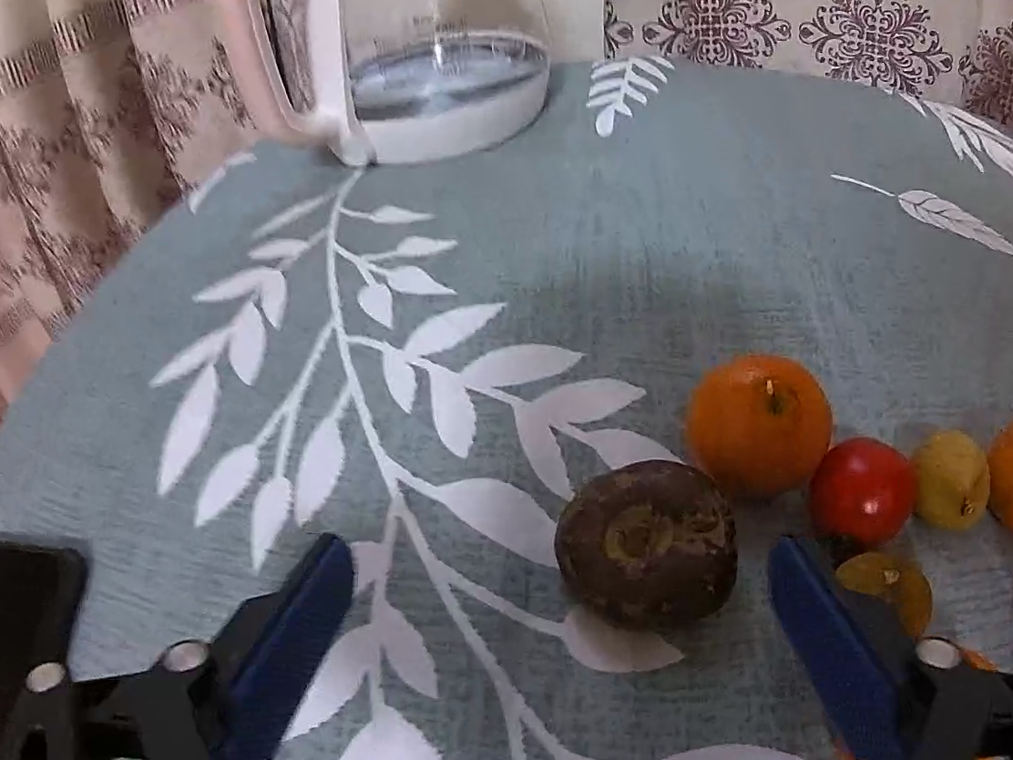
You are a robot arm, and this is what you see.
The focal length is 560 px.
Sorting the yellowish fruit at (951,479) and the dark brown round fruit at (646,545) by pixel x in descending order, which comes first, the yellowish fruit at (951,479) or the dark brown round fruit at (646,545)? the yellowish fruit
Suppose I flip the picture like a mirror. Where does the dark brown round fruit at (646,545) land relative to the red tomato at (862,490): left or right? right
